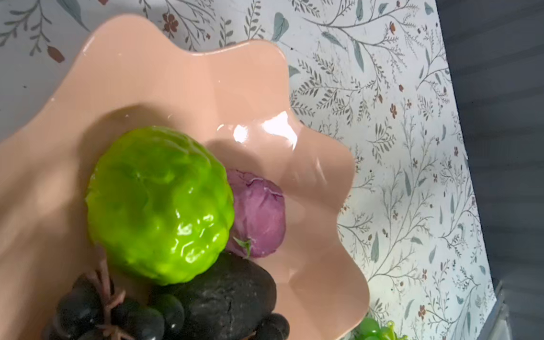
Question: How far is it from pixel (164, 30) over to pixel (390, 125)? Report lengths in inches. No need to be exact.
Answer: 12 in

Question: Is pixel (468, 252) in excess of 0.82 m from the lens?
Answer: no

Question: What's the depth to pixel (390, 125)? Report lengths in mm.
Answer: 443 mm

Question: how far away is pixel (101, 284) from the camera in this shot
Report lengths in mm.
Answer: 122 mm

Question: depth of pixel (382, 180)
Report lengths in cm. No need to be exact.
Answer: 42 cm

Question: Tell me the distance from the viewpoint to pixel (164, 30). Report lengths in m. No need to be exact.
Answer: 0.22 m

